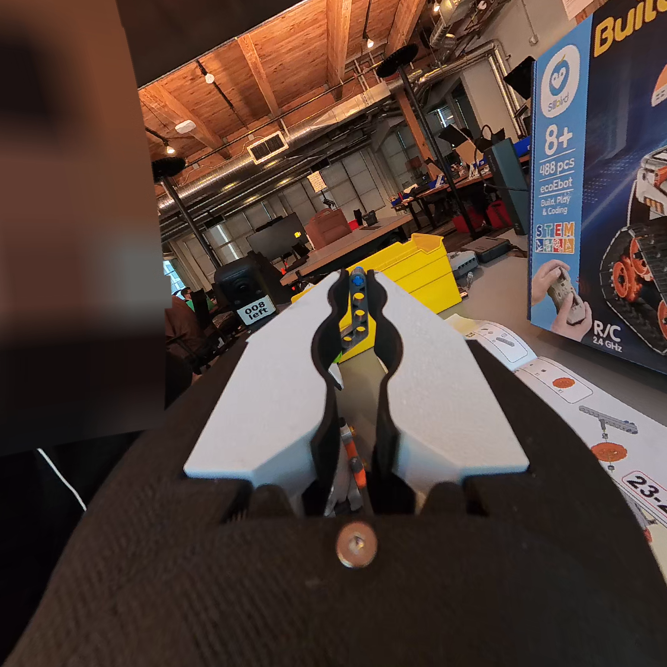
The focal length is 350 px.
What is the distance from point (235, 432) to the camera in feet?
0.246

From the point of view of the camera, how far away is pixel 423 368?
0.085 m

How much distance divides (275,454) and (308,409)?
12 mm

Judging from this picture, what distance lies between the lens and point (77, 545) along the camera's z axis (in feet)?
0.200

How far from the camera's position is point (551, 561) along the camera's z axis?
0.049 metres

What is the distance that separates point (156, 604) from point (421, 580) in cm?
3.4

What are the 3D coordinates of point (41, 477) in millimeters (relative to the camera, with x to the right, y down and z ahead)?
(-265, 129, 359)

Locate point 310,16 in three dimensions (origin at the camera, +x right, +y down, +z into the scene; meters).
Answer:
(-0.292, -4.141, 4.215)

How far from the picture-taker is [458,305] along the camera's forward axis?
0.502 m

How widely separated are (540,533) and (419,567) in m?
0.021

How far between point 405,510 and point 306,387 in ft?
0.622

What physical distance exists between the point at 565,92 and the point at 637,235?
0.408ft

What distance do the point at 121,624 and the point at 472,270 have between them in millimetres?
656

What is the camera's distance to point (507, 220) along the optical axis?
3.448 metres

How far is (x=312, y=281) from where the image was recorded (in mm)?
1781

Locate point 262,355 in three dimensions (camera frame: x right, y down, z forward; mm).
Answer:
(-18, 5, 93)

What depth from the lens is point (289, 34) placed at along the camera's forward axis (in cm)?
439.3

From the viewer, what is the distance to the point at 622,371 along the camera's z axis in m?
0.233
